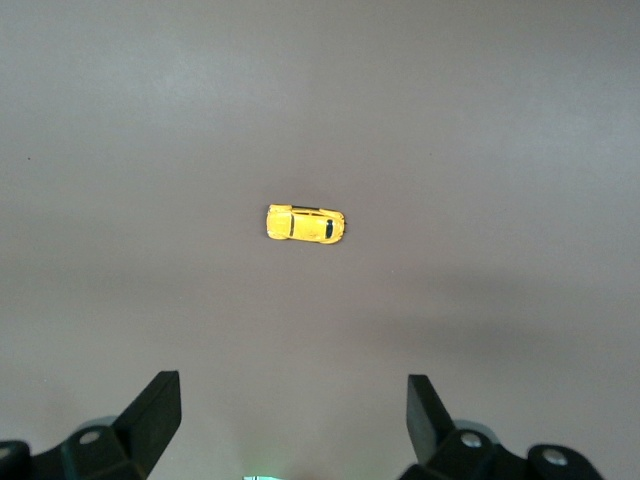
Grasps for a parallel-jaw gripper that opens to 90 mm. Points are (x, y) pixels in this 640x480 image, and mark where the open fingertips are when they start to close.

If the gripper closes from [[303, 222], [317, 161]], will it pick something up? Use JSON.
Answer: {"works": false, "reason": "finger_hits_object"}

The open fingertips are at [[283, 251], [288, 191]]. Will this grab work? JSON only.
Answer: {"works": true}

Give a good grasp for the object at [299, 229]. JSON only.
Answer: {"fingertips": [[304, 244], [308, 200]]}

